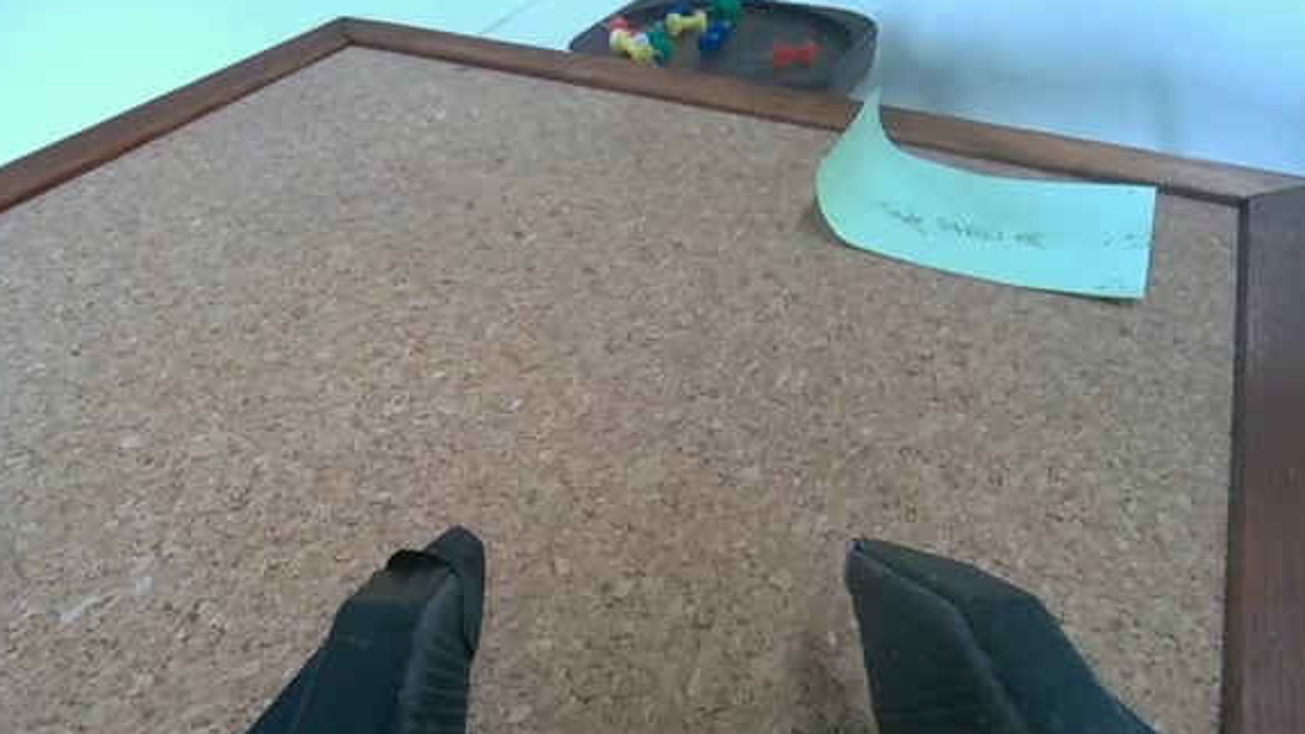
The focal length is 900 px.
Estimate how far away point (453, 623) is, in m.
0.101
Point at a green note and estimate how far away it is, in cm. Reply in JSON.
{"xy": [1074, 237], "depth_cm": 19.0}
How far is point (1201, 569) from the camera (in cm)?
12.4
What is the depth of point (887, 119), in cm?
23.5
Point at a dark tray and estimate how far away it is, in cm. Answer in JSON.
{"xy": [842, 32], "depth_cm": 29.7}
